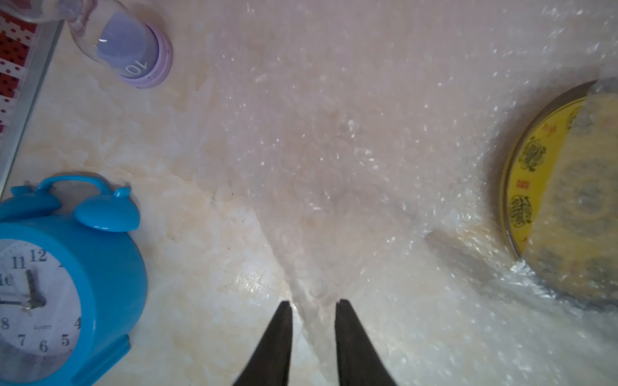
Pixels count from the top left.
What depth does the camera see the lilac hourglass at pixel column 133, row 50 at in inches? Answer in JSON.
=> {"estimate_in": 5.7}
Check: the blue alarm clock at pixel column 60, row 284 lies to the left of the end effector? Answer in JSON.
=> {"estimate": true}
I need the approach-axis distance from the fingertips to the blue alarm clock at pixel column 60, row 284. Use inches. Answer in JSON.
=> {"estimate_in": 1.3}
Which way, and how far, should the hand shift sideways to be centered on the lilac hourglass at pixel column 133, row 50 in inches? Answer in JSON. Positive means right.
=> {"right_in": -4.7}
